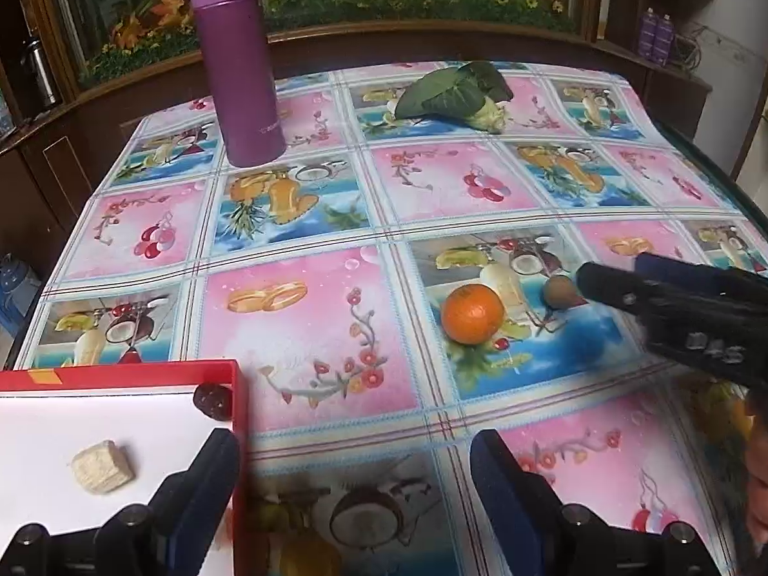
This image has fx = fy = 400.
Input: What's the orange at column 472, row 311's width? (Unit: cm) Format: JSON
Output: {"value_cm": 3.5}
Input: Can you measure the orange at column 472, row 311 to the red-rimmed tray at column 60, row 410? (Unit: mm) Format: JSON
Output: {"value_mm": 259}
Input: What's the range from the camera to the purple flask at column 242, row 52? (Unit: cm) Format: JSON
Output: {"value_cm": 28.0}
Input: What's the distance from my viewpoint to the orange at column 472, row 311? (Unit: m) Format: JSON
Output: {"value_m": 0.205}
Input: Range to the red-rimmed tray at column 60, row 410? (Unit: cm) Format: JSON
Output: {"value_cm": 20.0}
